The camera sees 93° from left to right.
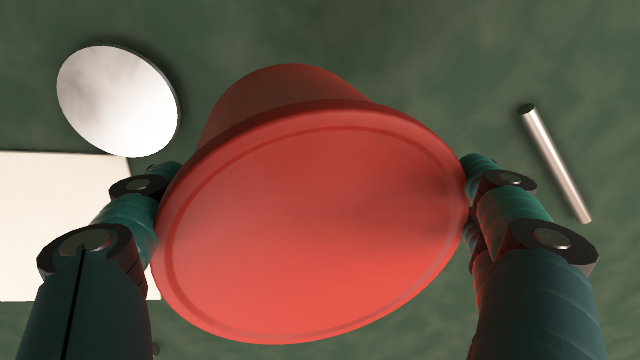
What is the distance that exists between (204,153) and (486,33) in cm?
28.4

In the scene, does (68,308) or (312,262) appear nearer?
(68,308)

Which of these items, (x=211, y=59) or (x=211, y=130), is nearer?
(x=211, y=130)

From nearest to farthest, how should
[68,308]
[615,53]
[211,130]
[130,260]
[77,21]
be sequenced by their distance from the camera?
[68,308]
[130,260]
[211,130]
[77,21]
[615,53]

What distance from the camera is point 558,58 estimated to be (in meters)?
0.284

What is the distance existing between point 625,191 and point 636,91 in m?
0.127

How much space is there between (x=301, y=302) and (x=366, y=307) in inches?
1.40

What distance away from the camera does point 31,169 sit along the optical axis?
29.3 cm

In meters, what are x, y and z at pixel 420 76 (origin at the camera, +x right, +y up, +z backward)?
(0.093, 0.096, -0.283)

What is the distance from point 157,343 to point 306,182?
46.3 centimetres

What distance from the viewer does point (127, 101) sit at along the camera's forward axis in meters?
0.262

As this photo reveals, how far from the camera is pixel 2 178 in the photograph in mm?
296

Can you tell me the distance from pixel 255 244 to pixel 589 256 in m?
0.093

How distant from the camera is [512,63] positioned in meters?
0.283

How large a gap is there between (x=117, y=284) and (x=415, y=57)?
27.9 centimetres

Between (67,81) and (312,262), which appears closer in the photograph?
(312,262)

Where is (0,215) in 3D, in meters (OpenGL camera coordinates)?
(-0.330, -0.037, -0.314)

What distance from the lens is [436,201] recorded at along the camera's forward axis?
11.8 cm

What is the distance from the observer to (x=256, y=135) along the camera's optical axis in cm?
8.4

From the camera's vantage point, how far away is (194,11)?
0.807ft

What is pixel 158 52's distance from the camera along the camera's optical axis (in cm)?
25.8

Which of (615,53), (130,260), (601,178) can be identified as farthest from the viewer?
(601,178)

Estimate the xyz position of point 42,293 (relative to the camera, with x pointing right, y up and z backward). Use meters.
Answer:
(-0.059, -0.024, -0.064)
